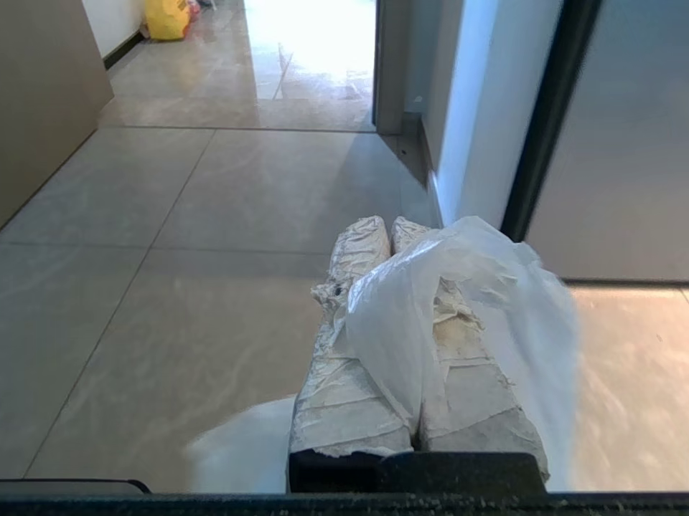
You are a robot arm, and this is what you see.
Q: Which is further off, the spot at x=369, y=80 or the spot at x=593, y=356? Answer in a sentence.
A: Between the spot at x=369, y=80 and the spot at x=593, y=356, the greater distance from the camera belongs to the spot at x=369, y=80.
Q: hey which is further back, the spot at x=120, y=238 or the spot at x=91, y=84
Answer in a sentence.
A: Of the two, the spot at x=120, y=238 and the spot at x=91, y=84, the farther is the spot at x=91, y=84.
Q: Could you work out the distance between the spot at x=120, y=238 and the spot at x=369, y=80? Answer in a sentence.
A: The 3D distance between the spot at x=120, y=238 and the spot at x=369, y=80 comes to 47.8 inches.
